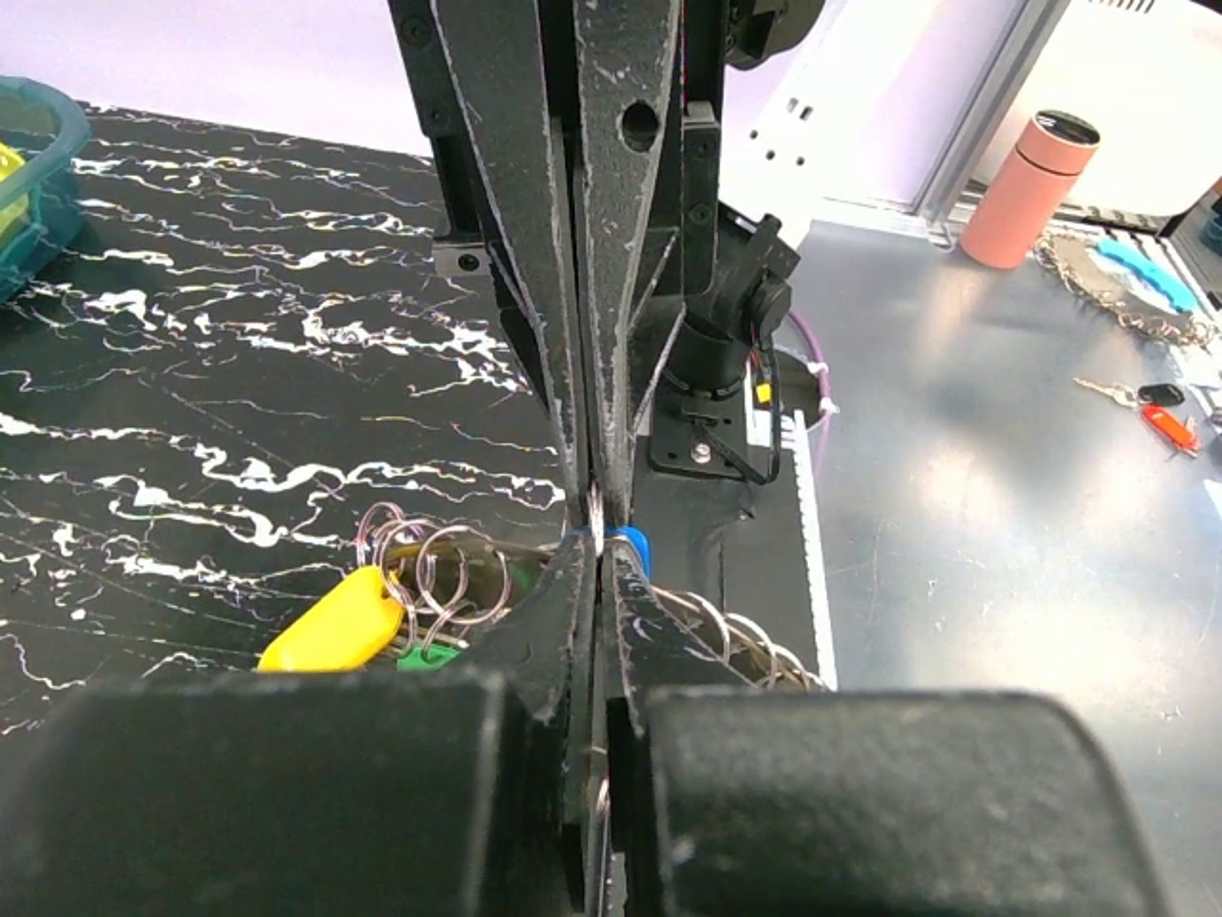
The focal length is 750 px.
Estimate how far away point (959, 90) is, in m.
0.692
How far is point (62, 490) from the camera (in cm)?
44.5
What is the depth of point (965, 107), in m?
0.701
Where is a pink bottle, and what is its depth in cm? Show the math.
Pixel: (1054, 148)
Edges: (999, 170), (1057, 208)
Span in pixels = √((1057 − 999)² + (208 − 170)²) = 69 px
Actual span ≈ 6.3 cm
Distance from the camera = focal length × actual span / span in pixels = 750 × 6.3 / 69 = 68.5 cm
